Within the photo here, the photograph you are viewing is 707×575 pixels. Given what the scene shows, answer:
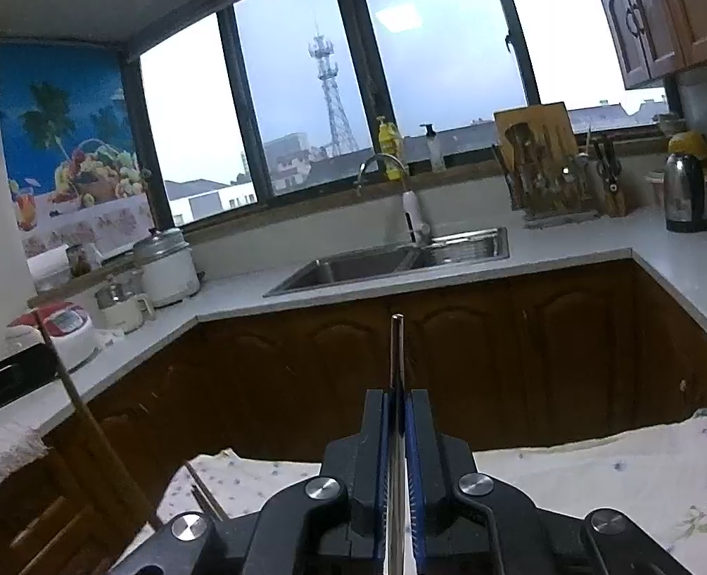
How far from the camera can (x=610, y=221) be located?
1302 mm

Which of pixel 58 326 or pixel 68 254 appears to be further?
pixel 68 254

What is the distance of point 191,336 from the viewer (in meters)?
1.53

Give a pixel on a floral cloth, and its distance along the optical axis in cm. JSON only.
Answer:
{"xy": [685, 483], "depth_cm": 34.0}

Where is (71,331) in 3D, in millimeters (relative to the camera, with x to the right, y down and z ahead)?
(-946, 143, 1219)

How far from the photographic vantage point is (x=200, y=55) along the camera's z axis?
2.03 meters

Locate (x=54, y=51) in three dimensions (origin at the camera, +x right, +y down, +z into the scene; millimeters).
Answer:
(-1596, -1211, 1606)

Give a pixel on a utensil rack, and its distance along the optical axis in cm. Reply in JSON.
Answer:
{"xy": [558, 187], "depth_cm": 139.8}

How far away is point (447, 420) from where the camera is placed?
1.35 metres

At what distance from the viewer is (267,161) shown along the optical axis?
6.900 feet

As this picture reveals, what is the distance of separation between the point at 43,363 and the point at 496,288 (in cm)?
115.2

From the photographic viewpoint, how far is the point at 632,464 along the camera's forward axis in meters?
0.40

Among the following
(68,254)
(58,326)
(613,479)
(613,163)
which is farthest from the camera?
(68,254)

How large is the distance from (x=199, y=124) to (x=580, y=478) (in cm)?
234.6

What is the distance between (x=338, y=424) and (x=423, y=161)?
3.689ft

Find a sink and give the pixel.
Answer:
(383, 257)

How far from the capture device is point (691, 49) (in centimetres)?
76.4

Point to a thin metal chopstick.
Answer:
(397, 356)

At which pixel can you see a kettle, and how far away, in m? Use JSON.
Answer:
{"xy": [683, 194], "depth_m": 0.968}

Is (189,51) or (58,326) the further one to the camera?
(189,51)

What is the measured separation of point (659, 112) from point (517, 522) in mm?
2094

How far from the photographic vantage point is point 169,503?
58.4 centimetres
